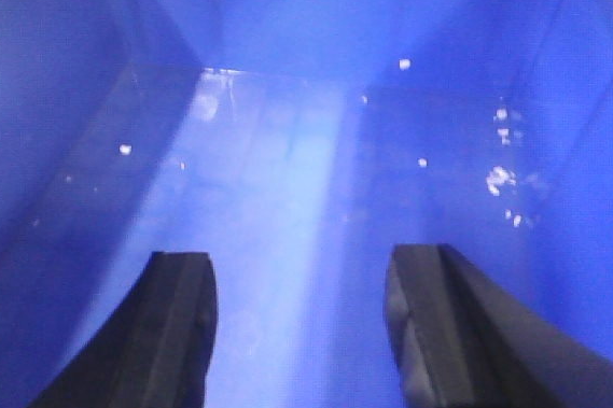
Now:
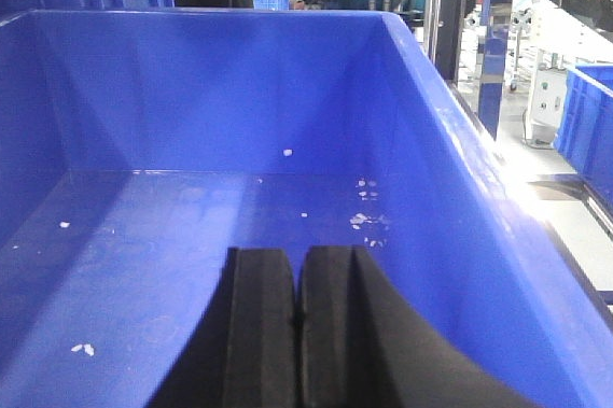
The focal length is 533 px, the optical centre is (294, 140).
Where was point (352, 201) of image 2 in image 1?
[488, 145]
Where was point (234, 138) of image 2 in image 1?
[335, 39]
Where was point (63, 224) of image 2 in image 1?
[123, 148]
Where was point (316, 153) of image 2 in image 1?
[445, 66]
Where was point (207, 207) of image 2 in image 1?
[297, 135]
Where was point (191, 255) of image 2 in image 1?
[277, 214]
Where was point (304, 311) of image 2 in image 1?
on the gripper
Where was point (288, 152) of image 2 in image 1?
[406, 63]
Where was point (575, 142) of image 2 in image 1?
out of view
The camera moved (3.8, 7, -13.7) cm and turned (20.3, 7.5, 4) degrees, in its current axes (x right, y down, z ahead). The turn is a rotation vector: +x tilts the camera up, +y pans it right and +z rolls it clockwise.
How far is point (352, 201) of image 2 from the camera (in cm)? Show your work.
In image 1: (488, 145)
Lens distortion: small
Corrected for the turn = (488, 145) rotated by (-20.3, -7.5, -4) degrees = (428, 327)
Disparity in y = 327 - 201 = 126 px
Pixels from centre = 327 - 140 = 187 px
Depth = (focal length * move down - pixels from centre * move ahead) / disparity = (533 * 7 - 187 * (-13.7)) / 126 = (3731 - (-2561.9)) / 126 = 6292.9 / 126 = 49.9 cm
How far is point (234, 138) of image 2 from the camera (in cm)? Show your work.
In image 1: (335, 39)
Lens distortion: small
Corrected for the turn = (335, 39) rotated by (-20.3, -7.5, -4) degrees = (264, 230)
Disparity in y = 230 - 138 = 92 px
Pixels from centre = 230 - 140 = 90 px
Depth = (focal length * move down - pixels from centre * move ahead) / disparity = (533 * 7 - 90 * (-13.7)) / 92 = (3731 - (-1233)) / 92 = 4964 / 92 = 54.0 cm
